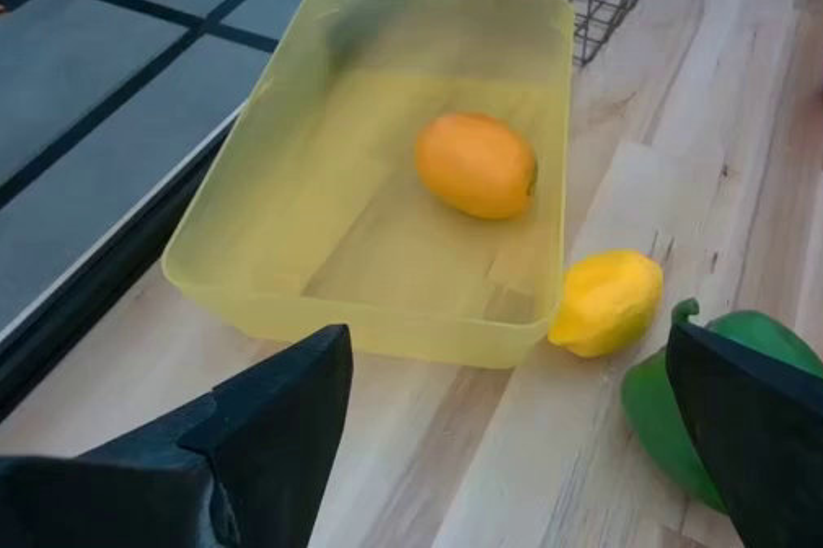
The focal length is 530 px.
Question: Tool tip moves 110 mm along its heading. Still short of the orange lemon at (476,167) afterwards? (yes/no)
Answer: Yes

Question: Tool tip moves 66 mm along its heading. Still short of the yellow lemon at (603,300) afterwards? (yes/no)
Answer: Yes

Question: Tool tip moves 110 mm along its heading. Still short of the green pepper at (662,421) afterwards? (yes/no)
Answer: No

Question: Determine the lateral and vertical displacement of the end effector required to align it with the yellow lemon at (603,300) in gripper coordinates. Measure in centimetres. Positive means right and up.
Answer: [6, -5]

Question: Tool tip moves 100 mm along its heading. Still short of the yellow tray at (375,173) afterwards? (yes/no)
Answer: Yes

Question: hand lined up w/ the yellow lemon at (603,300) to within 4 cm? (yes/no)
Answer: No

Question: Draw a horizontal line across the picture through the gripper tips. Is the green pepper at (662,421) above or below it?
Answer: Below

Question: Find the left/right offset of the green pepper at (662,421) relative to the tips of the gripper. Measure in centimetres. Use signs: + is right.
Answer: 7

